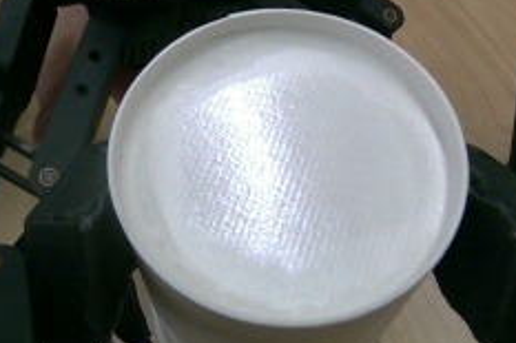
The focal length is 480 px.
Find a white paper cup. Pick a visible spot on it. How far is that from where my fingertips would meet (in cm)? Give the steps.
Where the fingertips would meet: at (276, 171), depth ≈ 11.2 cm
White paper cup: at (289, 156), depth ≈ 7.7 cm
Ahead = object depth − fingertip depth = 7.7 − 11.2 = -3.5 cm
Right of the fingertips ≈ -0.1 cm
Down from the fingertips ≈ -0.5 cm
Straight-line distance = √(ahead² + right² + down²) = √((-3.5)² + (-0.1)² + (-0.5)²) = 3.5 cm
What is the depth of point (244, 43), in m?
0.09
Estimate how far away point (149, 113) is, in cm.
8.1
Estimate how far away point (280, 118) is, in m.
0.08
